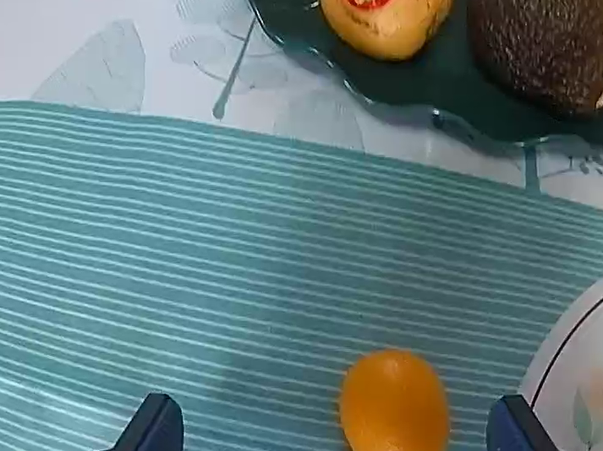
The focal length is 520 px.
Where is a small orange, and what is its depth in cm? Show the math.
Pixel: (395, 404)
Edge pixels: (340, 419), (447, 409)
Size in the image = √((447 − 340)² + (419 − 409)²) = 107 px
Real size ≈ 2.9 cm
Distance = focal length × real size ÷ size in the image = 520 × 2.9 ÷ 107 = 14.1 cm
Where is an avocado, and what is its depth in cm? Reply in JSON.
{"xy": [540, 23], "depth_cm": 16.3}
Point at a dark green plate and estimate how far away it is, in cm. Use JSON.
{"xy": [441, 80], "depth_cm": 20.1}
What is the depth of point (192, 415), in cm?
15.2
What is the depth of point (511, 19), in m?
0.168
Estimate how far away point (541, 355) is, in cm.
16.9
